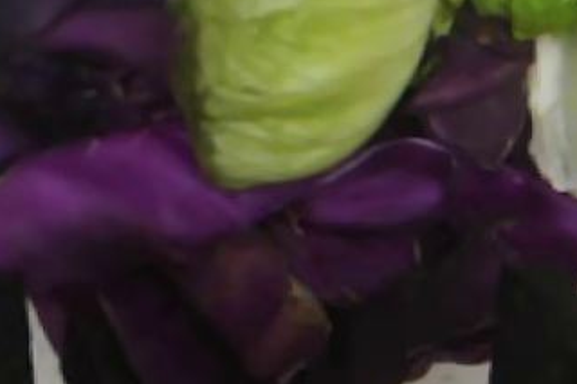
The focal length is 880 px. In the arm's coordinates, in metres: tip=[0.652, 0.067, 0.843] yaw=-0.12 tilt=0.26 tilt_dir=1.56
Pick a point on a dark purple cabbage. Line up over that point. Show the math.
Dark purple cabbage: at (128, 222)
Where the gripper would land: (264, 308)
Gap right in the image ≈ -0.019 m
Gap up in the image ≈ 0.014 m
Image right, in the arm's axes = (cos(yaw), sin(yaw)) = (cos(-0.12), sin(-0.12)) = (0.993, -0.120)
Image up, in the arm's axes = (-sin(yaw), cos(yaw)) = (0.120, 0.993)
Move = gap right * image right + gap up * image up = -0.019 * (0.993, -0.120) + 0.014 * (0.120, 0.993) = (-0.017, 0.016) m
Goal = tip + move = (0.652, 0.067) + (-0.017, 0.016) = (0.635, 0.083) m
Length of the move = sqrt((-0.017)^2 + 0.016^2) = 0.023 m
Already lined up (within 0.02 m)? 0.023 >= 0.02, so no
